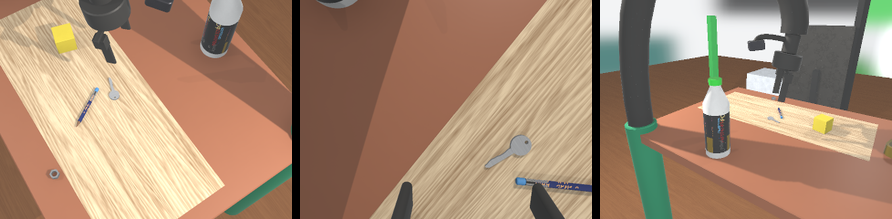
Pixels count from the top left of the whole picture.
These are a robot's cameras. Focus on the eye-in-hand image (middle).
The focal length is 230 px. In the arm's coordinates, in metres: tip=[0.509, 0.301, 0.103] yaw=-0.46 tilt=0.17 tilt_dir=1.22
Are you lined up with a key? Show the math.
Key: at (515, 148)
Where the gripper would land: (463, 150)
Error right in the picture ~ 0.054 m
Error up in the picture ~ 0.003 m
Picture right, in the arm's axes = (cos(yaw), sin(yaw)) = (cos(-0.46), sin(-0.46)) = (0.896, -0.444)
Picture up, in the arm's axes = (-sin(yaw), cos(yaw)) = (0.444, 0.896)
Move = error right * picture right + error up * picture up = 0.054 * (0.896, -0.444) + 0.003 * (0.444, 0.896) = (0.050, -0.021) m
New position = tip + move = (0.509, 0.301) + (0.050, -0.021) = (0.559, 0.280) m
Length of the move = sqrt(0.050**2 + (-0.021)**2) = 0.054 m
Lined up (within 0.02 m)? 0.054 >= 0.02, so no
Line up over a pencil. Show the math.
Pencil: at (554, 184)
Where the gripper would land: (463, 150)
Error right in the picture ~ 0.096 m
Error up in the picture ~ -0.033 m
Picture right, in the arm's axes = (cos(yaw), sin(yaw)) = (cos(-0.46), sin(-0.46)) = (0.896, -0.444)
Picture up, in the arm's axes = (-sin(yaw), cos(yaw)) = (0.444, 0.896)
Move = error right * picture right + error up * picture up = 0.096 * (0.896, -0.444) + (-0.033) * (0.444, 0.896) = (0.071, -0.072) m
New position = tip + move = (0.509, 0.301) + (0.071, -0.072) = (0.580, 0.229) m
Length of the move = sqrt(0.071**2 + (-0.072)**2) = 0.101 m
Lined up before the move (within 0.02 m)? 0.101 >= 0.02, so no
